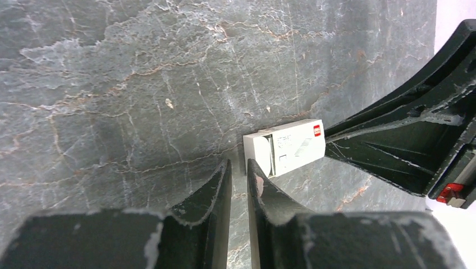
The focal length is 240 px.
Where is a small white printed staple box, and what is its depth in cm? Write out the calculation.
Location: (286, 145)
Endpoints: (279, 126), (290, 170)
Apparent size = √((290 − 279)² + (170 − 126)²) = 45 px
True size ≈ 3.2 cm
Depth = focal length × true size / apparent size = 240 × 3.2 / 45 = 17.1 cm
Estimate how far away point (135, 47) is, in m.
0.116
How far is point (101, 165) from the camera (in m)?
0.111
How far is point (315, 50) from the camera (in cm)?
20.2
